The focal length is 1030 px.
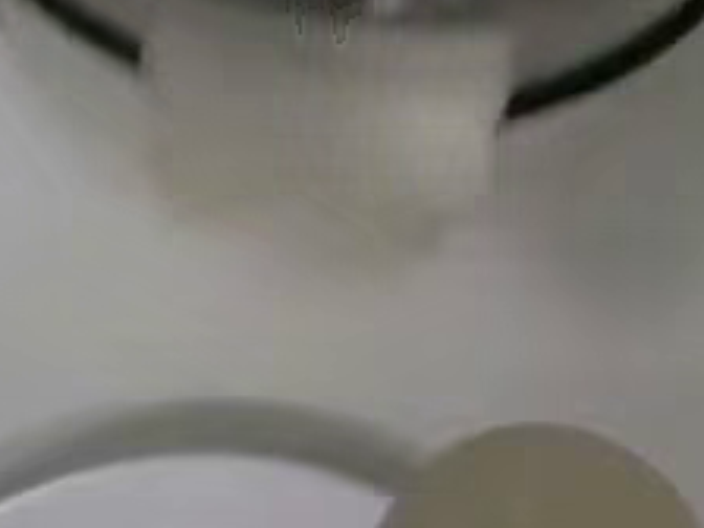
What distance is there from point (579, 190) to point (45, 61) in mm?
241

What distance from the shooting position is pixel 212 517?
1.351 ft

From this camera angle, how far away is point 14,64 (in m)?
0.469

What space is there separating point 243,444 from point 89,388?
0.217ft

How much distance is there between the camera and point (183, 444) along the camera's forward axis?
0.433 meters

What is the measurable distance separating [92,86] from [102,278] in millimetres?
85

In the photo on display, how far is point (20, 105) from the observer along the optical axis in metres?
0.464

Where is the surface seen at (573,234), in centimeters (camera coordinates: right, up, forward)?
(10.3, 1.4, 47.2)

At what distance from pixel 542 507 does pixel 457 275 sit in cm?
24.9

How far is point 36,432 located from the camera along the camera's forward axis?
42.9cm

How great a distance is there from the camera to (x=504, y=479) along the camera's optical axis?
0.222m

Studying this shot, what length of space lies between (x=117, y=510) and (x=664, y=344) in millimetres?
249

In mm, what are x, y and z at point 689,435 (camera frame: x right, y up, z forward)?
(155, -78, 452)

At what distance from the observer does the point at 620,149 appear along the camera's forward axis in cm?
48.6

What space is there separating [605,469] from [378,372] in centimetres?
23.1

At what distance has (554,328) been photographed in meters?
0.459

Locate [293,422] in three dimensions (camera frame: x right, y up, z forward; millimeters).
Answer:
(-24, -68, 438)

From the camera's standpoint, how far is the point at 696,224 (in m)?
0.480
